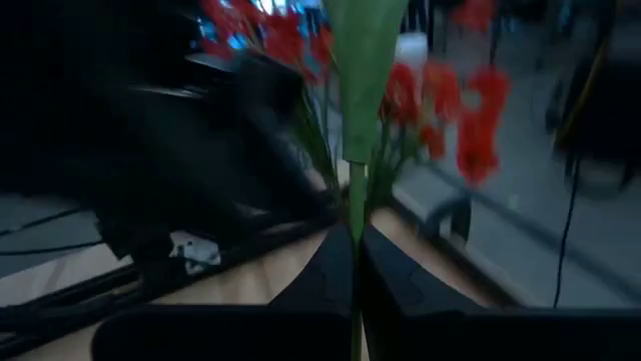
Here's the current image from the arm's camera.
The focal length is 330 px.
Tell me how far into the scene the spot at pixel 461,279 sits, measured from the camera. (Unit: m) 0.402 meters
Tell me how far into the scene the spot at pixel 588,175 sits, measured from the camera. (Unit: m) 1.872 meters
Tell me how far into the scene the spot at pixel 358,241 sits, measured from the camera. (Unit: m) 0.092 meters
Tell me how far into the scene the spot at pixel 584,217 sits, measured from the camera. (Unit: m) 1.625 meters
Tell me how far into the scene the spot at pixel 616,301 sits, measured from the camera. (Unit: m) 1.256 meters
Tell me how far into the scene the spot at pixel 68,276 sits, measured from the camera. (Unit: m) 0.504 meters
